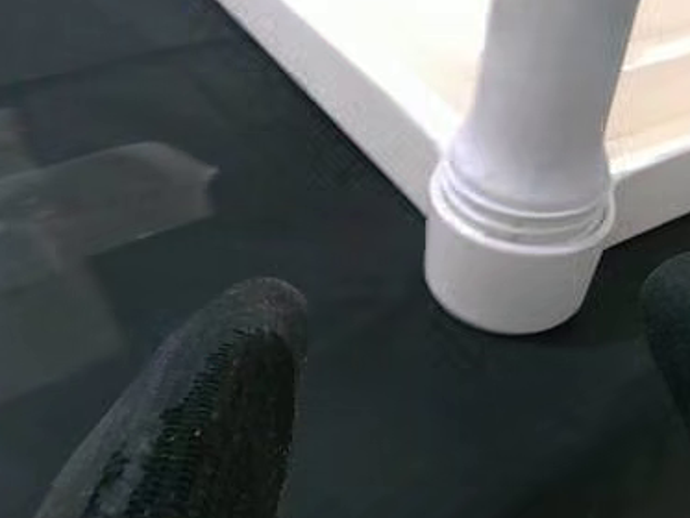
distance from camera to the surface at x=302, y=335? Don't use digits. ten centimetres
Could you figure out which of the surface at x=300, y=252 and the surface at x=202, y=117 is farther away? the surface at x=202, y=117
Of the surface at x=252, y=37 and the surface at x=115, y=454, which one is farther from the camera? the surface at x=252, y=37
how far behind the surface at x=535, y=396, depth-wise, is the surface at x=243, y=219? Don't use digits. six centimetres
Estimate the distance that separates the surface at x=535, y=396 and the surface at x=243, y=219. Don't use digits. thirteen centimetres
